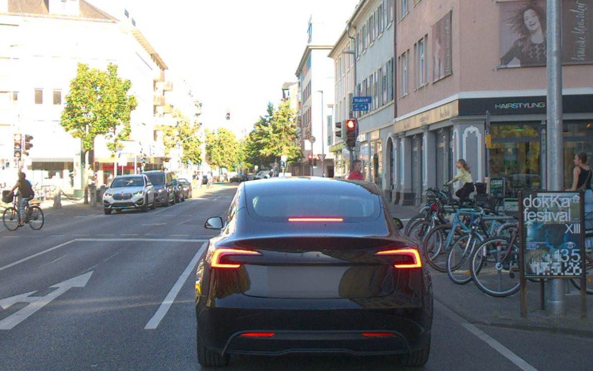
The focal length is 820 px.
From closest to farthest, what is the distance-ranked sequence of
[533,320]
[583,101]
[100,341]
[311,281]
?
[311,281] → [100,341] → [533,320] → [583,101]

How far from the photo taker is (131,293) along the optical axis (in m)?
10.3

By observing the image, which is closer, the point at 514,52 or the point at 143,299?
the point at 143,299

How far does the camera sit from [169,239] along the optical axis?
18.7 metres

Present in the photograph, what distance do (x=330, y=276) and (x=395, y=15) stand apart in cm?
3504

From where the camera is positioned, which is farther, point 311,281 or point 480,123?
point 480,123

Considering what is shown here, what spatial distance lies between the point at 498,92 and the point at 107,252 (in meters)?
15.7

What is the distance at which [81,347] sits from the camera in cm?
713

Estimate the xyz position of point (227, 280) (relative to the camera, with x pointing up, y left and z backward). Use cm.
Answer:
(-65, 50, -589)

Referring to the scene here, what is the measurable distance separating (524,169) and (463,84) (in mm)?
6800

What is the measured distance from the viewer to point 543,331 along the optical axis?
801 centimetres

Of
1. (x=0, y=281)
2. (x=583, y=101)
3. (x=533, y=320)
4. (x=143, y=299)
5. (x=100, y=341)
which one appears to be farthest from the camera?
(x=583, y=101)

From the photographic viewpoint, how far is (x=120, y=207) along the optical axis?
112ft

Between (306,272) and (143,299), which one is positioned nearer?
(306,272)

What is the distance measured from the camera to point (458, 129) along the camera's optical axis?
27609 millimetres

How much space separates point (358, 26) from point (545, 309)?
45.5 metres

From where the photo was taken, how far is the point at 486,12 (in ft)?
89.1

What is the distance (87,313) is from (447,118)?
22037 mm

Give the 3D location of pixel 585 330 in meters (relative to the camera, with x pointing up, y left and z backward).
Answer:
(-1.34, -2.81, -8.00)

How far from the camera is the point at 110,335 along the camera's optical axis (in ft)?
25.5

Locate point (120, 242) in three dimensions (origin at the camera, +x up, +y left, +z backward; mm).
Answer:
(-1208, 3949, -18312)

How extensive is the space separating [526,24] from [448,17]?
3021mm

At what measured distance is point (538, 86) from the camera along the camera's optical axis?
2670cm
